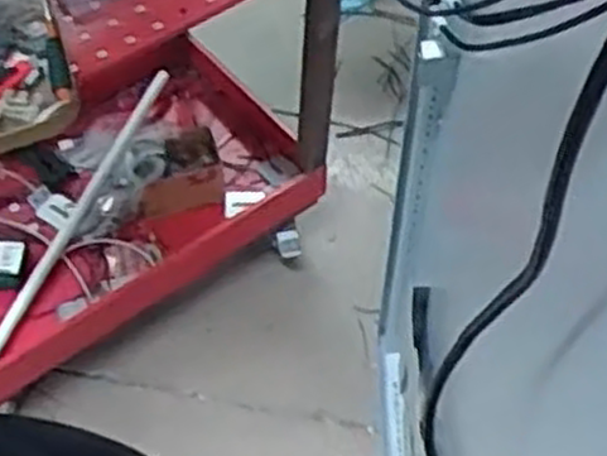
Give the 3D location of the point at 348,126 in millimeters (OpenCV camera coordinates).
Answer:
(80, -179, 1723)

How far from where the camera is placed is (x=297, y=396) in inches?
57.58

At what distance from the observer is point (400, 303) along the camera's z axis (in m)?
1.167

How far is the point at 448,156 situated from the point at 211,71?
0.753 m

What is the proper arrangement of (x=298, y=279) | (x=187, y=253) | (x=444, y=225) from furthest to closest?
1. (x=298, y=279)
2. (x=187, y=253)
3. (x=444, y=225)

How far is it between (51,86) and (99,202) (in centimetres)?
48.0

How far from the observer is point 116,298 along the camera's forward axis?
1361mm

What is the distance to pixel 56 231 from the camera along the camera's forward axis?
1475 millimetres

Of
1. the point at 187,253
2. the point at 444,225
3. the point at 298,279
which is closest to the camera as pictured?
the point at 444,225

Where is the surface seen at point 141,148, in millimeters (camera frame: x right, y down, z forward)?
(-235, -116, 1421)

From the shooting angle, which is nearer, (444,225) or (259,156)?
(444,225)

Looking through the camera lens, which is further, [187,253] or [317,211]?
[317,211]

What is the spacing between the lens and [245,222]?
1.474 m

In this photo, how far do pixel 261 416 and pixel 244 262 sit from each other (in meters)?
0.261

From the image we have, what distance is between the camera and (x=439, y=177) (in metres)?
0.959

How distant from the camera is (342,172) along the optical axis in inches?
67.10

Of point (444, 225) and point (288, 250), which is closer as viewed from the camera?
point (444, 225)

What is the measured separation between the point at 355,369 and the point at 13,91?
0.709 metres

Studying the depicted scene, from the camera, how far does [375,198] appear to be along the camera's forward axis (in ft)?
5.507

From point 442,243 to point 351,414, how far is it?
488mm

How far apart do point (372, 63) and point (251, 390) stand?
67.0cm

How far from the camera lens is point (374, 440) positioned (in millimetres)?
1422

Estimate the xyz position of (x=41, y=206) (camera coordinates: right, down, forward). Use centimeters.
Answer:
(-40.2, -3.3, 149.8)
